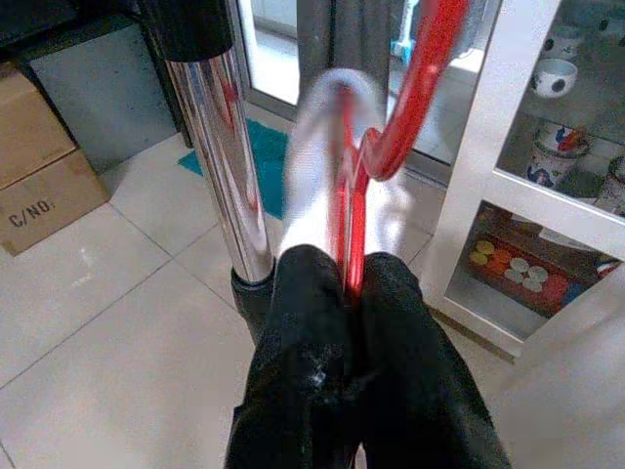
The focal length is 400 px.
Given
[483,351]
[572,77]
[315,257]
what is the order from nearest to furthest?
1. [315,257]
2. [572,77]
3. [483,351]

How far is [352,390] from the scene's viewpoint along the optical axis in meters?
0.063

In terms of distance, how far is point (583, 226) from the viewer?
611 millimetres

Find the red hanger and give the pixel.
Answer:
[416,89]

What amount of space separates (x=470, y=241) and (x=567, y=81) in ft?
1.194

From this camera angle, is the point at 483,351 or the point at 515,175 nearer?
the point at 515,175

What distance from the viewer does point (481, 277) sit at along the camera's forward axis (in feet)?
3.099

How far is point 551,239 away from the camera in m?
0.711

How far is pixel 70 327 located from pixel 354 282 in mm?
1167

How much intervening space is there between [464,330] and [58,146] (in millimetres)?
1213

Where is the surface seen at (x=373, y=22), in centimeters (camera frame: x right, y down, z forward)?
(14.1, -47.0, 90.5)

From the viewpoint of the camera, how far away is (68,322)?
3.397ft

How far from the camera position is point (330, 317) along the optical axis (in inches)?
2.58

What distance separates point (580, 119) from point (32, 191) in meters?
1.335

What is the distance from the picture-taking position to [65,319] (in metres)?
1.042

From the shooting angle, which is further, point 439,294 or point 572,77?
point 439,294

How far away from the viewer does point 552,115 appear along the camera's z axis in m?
0.586

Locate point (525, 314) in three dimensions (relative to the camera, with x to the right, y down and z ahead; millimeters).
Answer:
(482, 192, 890)
